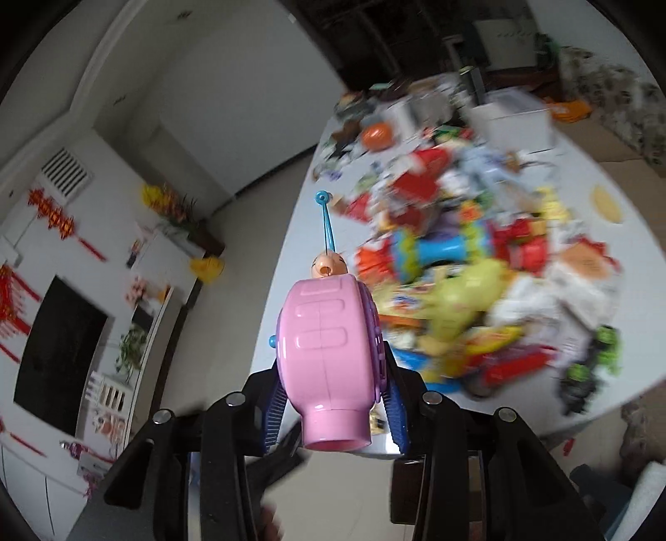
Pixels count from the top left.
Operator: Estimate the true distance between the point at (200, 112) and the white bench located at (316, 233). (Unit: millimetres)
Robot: Around 3554 millimetres.
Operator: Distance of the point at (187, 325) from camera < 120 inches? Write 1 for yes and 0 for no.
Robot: 1
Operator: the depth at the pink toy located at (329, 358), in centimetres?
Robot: Close to 9.0 centimetres.
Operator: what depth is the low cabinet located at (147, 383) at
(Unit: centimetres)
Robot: Approximately 181.6 centimetres.
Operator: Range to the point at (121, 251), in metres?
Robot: Estimated at 1.886 metres.
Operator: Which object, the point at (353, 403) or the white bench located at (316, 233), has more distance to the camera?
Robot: The white bench located at (316, 233), it's more distant.
